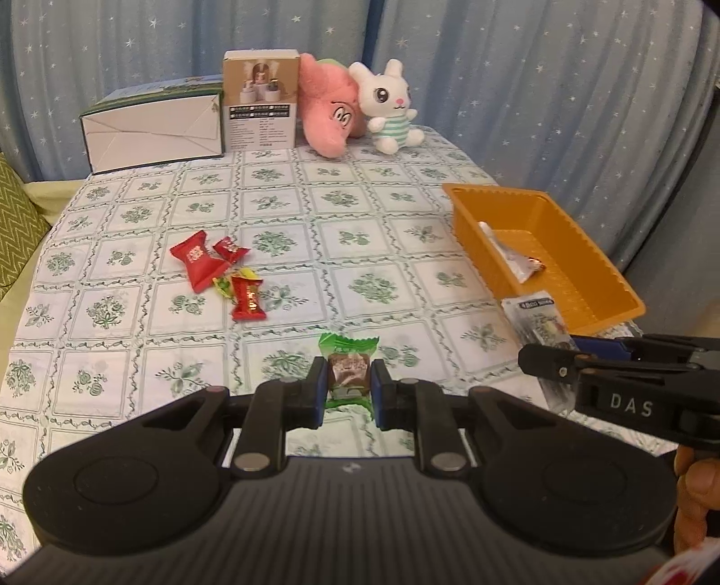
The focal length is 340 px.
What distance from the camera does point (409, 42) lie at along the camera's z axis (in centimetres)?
63.5

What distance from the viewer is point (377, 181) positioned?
0.535 meters

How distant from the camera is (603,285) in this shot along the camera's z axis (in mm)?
372

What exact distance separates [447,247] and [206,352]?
1.067ft

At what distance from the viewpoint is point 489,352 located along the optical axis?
1.071 ft

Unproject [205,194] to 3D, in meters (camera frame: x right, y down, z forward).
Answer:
(-0.215, -0.133, 0.454)

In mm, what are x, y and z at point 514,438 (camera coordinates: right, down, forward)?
(37, 35, 64)

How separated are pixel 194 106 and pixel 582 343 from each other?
1.993 ft

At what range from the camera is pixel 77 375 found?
9.33 inches

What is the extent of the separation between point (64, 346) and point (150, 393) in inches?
5.02

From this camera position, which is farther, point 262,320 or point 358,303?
point 358,303

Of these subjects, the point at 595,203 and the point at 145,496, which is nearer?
the point at 145,496

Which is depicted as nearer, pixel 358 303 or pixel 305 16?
pixel 358 303

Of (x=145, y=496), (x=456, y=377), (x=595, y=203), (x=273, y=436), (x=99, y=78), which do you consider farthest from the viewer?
(x=595, y=203)

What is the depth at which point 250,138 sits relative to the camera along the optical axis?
559 millimetres

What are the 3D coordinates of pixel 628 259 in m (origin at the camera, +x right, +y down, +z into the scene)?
(1.130, -0.102, 1.019)

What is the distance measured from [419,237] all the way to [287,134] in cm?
32.5

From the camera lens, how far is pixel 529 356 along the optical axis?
17.7cm

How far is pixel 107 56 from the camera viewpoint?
23.40 inches

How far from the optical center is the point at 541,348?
0.171m

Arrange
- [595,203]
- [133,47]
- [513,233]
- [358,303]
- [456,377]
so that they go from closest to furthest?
[456,377], [358,303], [513,233], [133,47], [595,203]

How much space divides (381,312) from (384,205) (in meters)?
0.200

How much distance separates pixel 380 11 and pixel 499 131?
1.604ft
